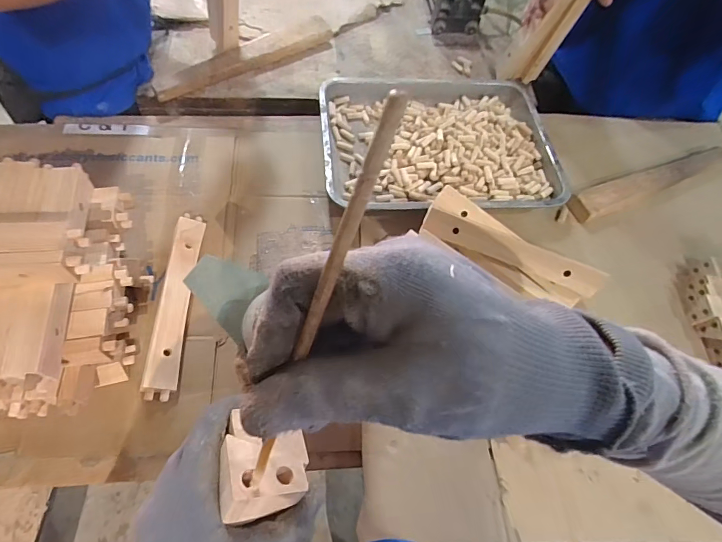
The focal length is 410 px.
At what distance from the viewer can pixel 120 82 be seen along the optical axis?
67.1 cm

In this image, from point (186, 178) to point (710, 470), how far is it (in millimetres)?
677

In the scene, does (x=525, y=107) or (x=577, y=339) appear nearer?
(x=577, y=339)

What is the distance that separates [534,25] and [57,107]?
839mm

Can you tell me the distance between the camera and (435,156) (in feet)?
2.314

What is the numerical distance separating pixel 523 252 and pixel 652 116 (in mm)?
558

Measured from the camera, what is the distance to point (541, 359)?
0.454ft

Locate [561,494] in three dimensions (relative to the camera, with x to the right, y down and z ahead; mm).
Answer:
(231, 262, 503)

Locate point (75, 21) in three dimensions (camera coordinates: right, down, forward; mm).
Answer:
(-443, -387, 587)

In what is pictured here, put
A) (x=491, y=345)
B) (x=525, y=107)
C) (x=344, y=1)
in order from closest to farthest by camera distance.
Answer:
(x=491, y=345) → (x=525, y=107) → (x=344, y=1)

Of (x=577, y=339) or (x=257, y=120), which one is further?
(x=257, y=120)

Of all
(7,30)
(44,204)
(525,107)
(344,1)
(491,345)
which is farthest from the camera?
(344,1)

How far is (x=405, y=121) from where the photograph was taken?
0.743 metres

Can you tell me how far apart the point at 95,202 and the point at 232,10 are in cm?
45.1

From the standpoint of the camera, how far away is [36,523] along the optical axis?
2.365 ft

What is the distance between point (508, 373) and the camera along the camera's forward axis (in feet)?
0.435

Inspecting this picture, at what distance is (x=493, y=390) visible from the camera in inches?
5.17

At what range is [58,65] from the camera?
2.000ft

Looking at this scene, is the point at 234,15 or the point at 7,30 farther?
the point at 234,15

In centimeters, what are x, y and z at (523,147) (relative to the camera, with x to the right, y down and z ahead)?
(28.1, -21.7, 74.9)

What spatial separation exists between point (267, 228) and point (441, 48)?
58.7cm

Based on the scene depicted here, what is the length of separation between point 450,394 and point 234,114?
0.770 metres

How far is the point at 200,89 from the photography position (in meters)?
0.719
